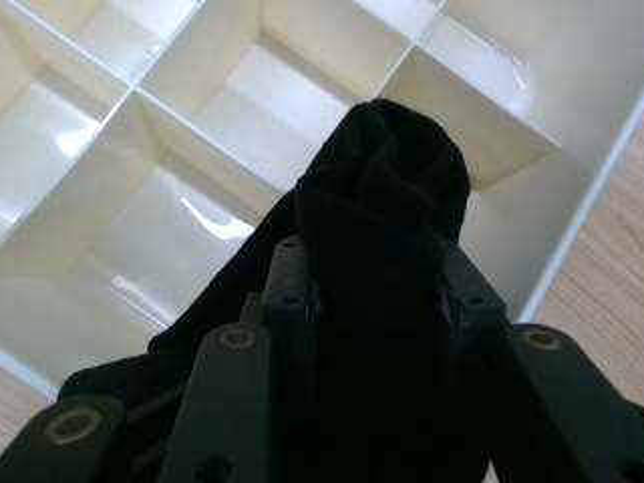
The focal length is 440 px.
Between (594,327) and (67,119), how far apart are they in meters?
0.229

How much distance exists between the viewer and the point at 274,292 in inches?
3.03

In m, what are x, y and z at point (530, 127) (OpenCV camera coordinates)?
(0.065, -0.036, 0.136)

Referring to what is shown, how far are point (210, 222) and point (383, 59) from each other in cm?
8.6

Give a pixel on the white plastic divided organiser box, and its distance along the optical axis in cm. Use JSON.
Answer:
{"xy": [594, 182], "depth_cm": 10.6}

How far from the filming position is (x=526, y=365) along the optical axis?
0.062m

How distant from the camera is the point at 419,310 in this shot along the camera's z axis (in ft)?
0.264

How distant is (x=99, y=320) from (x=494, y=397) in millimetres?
131

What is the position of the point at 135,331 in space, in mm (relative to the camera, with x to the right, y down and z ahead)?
(-66, 32, 156)

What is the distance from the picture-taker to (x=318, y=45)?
16.6cm

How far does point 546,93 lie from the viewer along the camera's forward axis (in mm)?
184

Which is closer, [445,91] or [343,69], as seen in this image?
[445,91]

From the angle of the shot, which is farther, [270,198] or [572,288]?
[572,288]

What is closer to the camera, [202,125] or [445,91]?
[445,91]

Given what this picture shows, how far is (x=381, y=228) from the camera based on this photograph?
0.080 metres

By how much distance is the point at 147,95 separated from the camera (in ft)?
0.402

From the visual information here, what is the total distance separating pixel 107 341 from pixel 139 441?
87mm

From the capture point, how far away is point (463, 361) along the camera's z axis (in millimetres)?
73

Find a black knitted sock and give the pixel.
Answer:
(385, 202)
